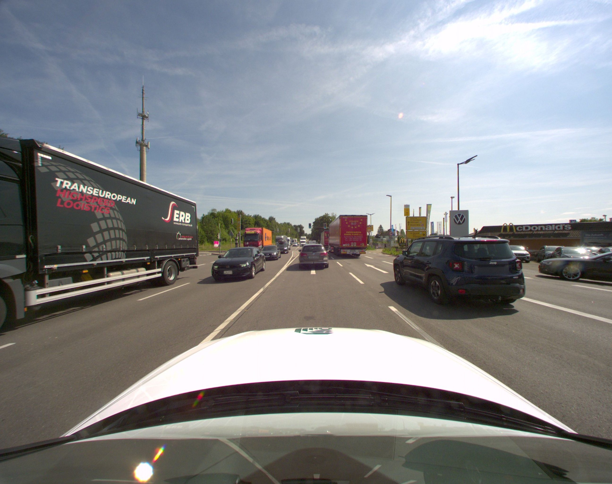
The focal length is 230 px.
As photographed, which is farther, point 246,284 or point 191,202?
point 191,202

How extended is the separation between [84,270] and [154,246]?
7.06 feet

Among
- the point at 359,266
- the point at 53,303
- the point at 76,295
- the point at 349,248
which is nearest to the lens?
the point at 53,303

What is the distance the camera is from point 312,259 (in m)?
12.6

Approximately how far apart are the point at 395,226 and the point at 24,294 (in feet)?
258

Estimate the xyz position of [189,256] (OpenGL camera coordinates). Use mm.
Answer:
(-5937, -738, -11201)

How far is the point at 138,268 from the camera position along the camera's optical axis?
26.9 ft

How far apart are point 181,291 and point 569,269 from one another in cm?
1486

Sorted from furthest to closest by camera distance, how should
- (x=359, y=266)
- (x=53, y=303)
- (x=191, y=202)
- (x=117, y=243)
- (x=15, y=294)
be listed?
(x=359, y=266)
(x=191, y=202)
(x=117, y=243)
(x=53, y=303)
(x=15, y=294)

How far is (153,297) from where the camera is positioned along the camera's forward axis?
7.33 m

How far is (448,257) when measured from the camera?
17.0 ft

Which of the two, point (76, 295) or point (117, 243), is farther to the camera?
point (117, 243)

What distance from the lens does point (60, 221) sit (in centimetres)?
544

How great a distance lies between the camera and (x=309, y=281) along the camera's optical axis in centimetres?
902

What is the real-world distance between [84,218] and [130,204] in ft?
5.59

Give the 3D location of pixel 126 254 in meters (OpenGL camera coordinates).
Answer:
(-5.82, -0.44, -7.27)

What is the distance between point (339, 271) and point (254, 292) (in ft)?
18.7

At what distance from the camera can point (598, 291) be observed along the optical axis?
21.2ft

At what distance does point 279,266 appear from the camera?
14937 millimetres

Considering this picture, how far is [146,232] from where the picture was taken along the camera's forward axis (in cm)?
811

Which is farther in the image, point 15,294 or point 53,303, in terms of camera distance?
point 53,303

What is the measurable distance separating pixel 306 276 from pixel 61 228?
778 centimetres

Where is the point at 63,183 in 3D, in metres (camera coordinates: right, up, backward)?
(-5.80, 1.32, -5.38)
